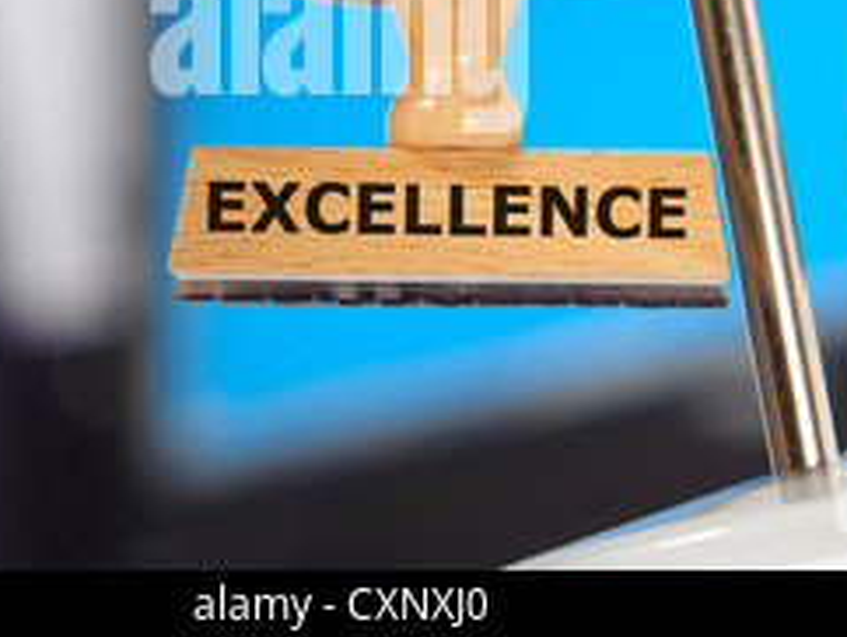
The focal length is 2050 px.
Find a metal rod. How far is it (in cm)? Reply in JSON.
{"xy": [750, 159], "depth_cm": 27.3}
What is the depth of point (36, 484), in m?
0.402
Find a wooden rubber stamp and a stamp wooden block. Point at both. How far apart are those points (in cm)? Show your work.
Wooden rubber stamp: at (449, 106), depth ≈ 27.7 cm
Stamp wooden block: at (453, 225), depth ≈ 27.3 cm
Offset in the image plane ≈ 1.6 cm
Depth offset = 27.7 − 27.3 = 0.4 cm
Straight-line distance = √(offset in the image plane² + depth offset²) = √(1.6² + 0.4²) = 1.6 cm
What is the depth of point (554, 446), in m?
0.381
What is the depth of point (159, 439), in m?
0.386
